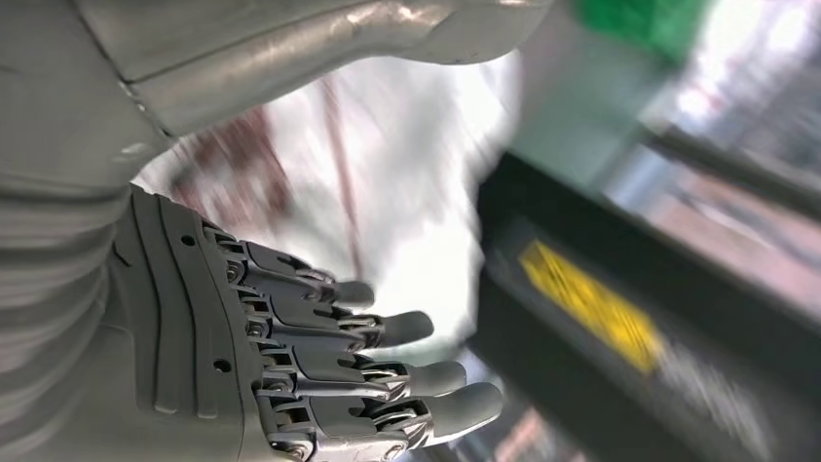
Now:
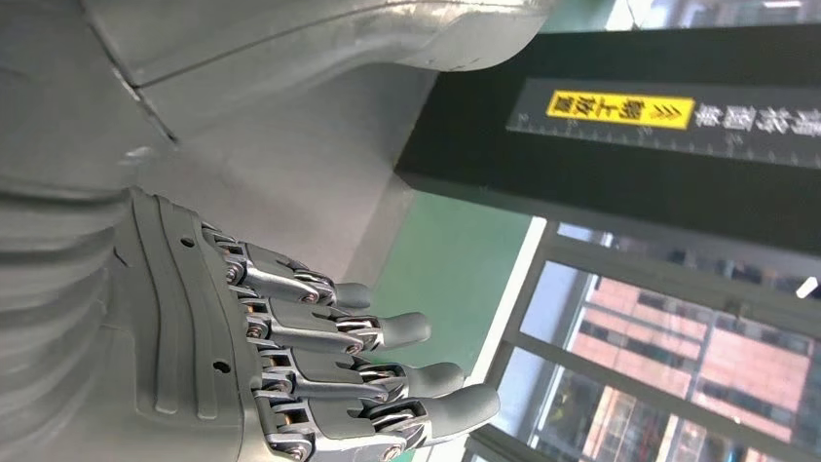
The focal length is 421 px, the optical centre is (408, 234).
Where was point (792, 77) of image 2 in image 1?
[777, 401]
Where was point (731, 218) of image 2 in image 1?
out of view
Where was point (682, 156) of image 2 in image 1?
[637, 424]
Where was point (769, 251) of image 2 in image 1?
out of view
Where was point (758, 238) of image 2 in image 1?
out of view
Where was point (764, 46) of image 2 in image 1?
[767, 348]
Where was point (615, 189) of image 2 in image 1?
[562, 420]
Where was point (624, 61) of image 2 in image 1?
[632, 282]
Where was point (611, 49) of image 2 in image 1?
[626, 259]
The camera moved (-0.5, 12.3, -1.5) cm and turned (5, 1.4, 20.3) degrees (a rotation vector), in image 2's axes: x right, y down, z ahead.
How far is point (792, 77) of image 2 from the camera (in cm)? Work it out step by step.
Match in image 1: (777, 401)
Lens distortion: small
Corrected for the turn = (777, 401) rotated by (-5, -1.4, -20.3) degrees = (809, 300)
Disparity in y = 300 - 77 = 223 px
Pixels from centre = 300 - 234 = 66 px
Depth = (focal length * move down - pixels from centre * move ahead) / disparity = (421 * 12.3 - 66 * (-1.5)) / 223 = (5178.3 - (-99)) / 223 = 5277.3 / 223 = 23.7 cm
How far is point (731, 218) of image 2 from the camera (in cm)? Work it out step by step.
Match in image 1: out of view, so can't triangulate
Estimated depth ~ 22.3 cm
